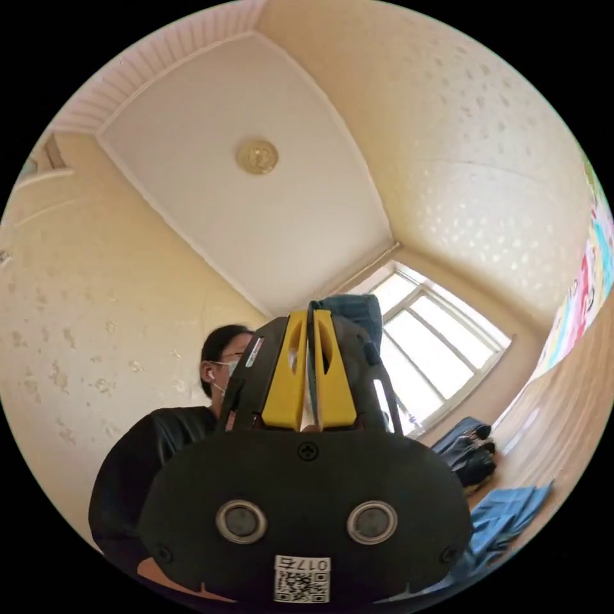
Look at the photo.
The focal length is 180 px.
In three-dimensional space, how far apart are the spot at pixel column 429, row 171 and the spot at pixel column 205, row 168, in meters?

around 2.204m

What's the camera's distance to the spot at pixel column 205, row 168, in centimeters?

around 130.9cm

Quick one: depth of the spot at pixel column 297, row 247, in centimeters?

around 227.3cm

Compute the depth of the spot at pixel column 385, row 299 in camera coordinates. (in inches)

around 98.1in

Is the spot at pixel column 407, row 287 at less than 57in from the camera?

no

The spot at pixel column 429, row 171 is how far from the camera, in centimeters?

around 112.2cm

